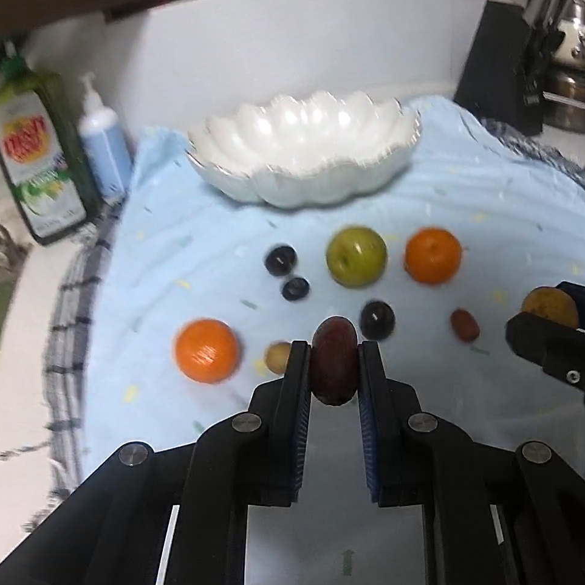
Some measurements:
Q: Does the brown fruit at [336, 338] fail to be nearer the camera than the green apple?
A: No
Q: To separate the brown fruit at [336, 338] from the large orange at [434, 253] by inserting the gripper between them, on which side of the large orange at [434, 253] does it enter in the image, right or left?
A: Left
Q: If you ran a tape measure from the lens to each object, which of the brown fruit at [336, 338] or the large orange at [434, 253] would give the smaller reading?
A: The brown fruit
